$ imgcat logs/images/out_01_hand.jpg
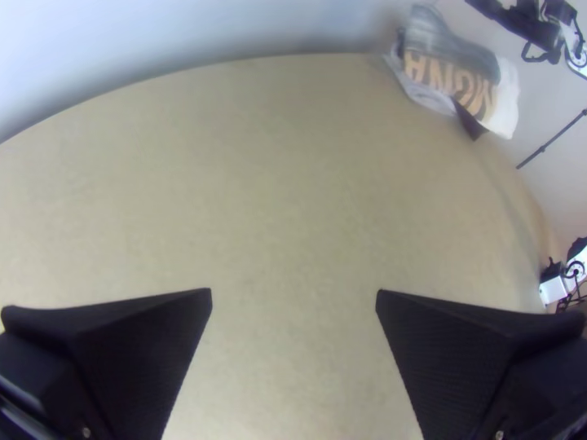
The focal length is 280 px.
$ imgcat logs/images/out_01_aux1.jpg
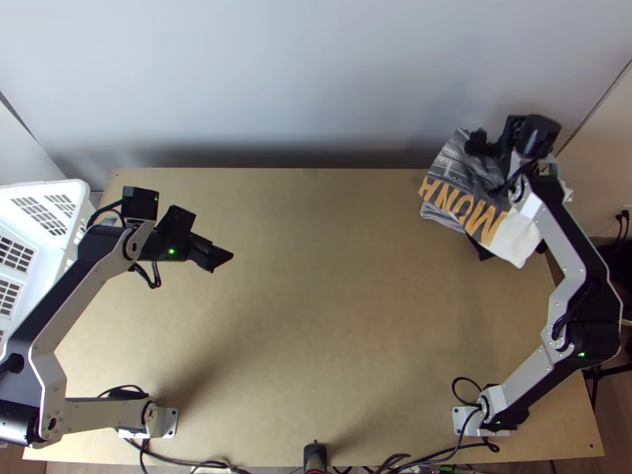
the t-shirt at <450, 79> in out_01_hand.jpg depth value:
46 cm
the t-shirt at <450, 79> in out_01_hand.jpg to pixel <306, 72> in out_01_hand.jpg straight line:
30 cm
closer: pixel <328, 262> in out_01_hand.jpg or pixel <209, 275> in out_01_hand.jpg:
Pixel <209, 275> in out_01_hand.jpg
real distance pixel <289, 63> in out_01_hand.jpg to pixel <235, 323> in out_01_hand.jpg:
42 cm
